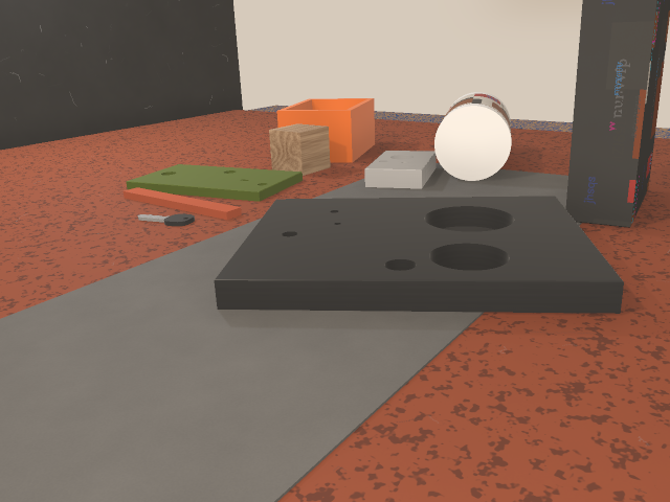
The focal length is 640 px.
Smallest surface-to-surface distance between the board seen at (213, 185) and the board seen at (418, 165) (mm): 64
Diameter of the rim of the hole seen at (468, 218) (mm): 54
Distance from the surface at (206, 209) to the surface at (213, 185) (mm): 64
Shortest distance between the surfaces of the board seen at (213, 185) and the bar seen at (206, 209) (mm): 9
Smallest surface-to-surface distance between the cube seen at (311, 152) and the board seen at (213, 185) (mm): 17
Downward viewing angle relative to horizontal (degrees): 20
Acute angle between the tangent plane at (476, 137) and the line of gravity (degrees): 0
